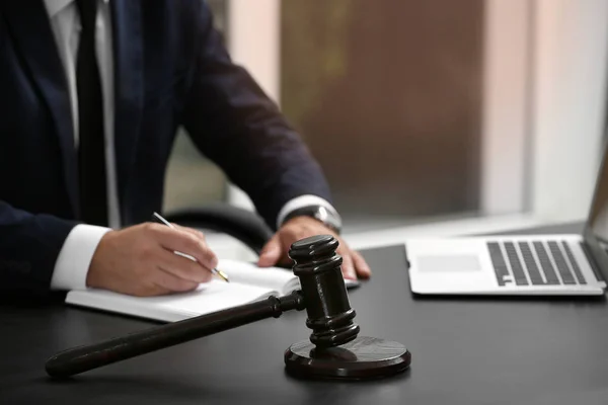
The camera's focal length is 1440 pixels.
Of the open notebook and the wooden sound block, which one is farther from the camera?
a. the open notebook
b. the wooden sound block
a. the open notebook
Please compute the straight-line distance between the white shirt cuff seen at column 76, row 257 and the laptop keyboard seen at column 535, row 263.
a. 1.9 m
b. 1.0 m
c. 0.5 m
c. 0.5 m
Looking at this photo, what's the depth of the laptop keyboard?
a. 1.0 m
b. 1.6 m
b. 1.6 m
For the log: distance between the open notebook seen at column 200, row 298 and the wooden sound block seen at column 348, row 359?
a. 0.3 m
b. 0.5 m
a. 0.3 m
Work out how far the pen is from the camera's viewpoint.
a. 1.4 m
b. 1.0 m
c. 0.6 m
a. 1.4 m
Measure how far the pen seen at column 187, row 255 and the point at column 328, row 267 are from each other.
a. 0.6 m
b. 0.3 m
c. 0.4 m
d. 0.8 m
b. 0.3 m
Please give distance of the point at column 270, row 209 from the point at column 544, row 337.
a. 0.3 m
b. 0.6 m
b. 0.6 m
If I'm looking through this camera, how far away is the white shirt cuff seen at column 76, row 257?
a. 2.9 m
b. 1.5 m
b. 1.5 m
